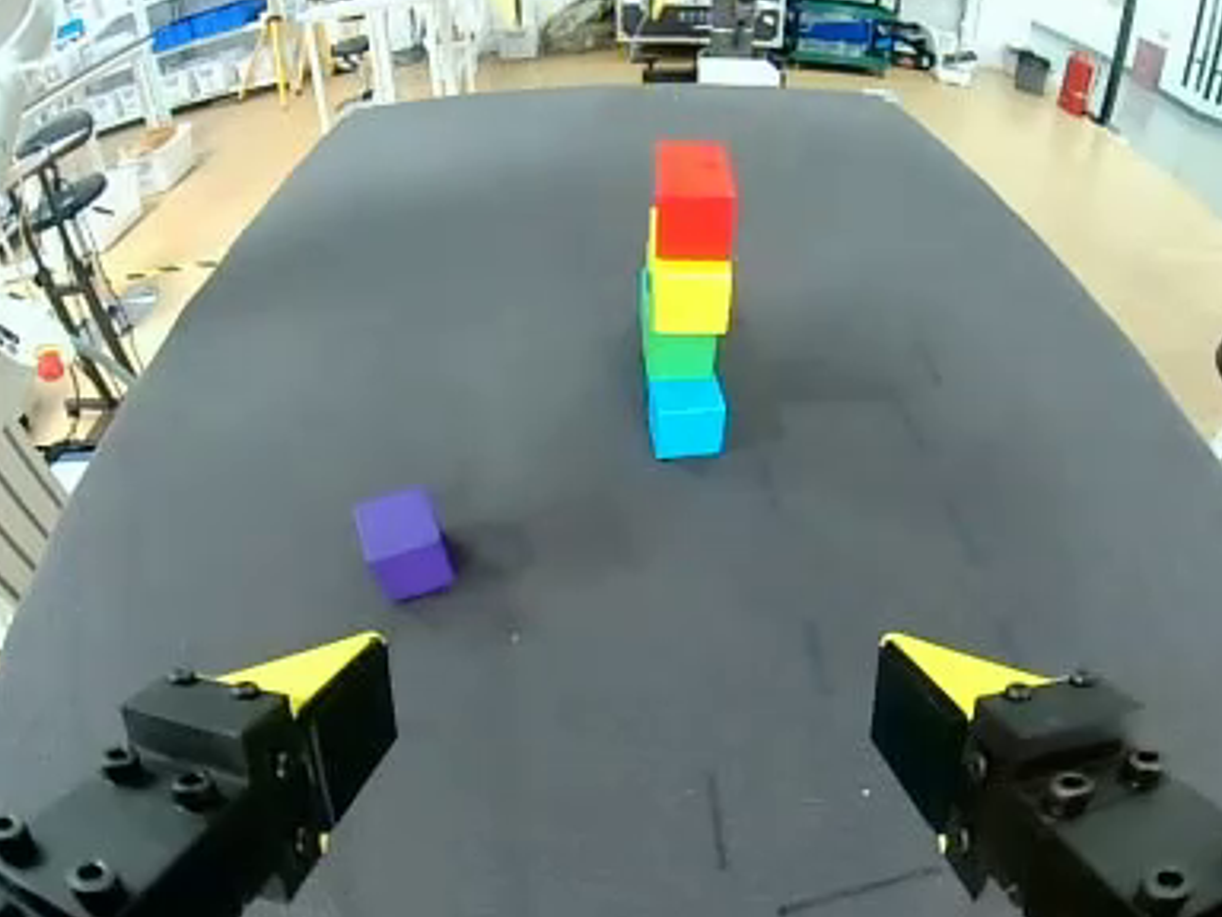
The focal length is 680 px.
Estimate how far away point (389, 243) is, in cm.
45.7
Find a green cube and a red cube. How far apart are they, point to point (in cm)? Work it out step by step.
Green cube: at (676, 355), depth: about 29.2 cm
Red cube: at (695, 179), depth: about 26.2 cm
Gap across the image: about 7.0 cm
Depth gap = 29.2 - 26.2 = 3.0 cm
Straight-line distance = sqrt(gap across the image^2 + depth gap^2) = sqrt(7.0^2 + 3.0^2) = 7.6 cm
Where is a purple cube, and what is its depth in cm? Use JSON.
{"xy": [405, 558], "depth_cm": 23.4}
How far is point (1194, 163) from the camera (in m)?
2.858
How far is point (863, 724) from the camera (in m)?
0.215
